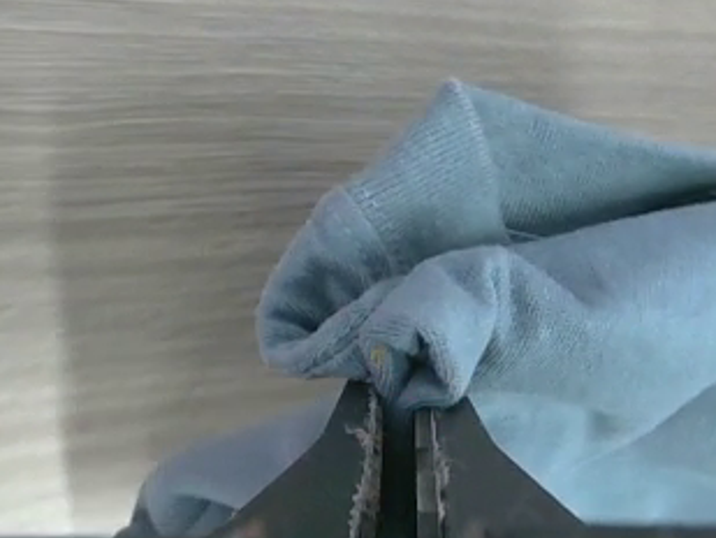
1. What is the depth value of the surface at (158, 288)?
330 millimetres
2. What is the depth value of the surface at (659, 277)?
150 millimetres
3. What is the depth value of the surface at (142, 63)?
325 millimetres
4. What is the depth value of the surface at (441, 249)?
146 millimetres
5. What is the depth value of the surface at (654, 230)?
160 millimetres
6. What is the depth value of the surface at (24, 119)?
311 millimetres
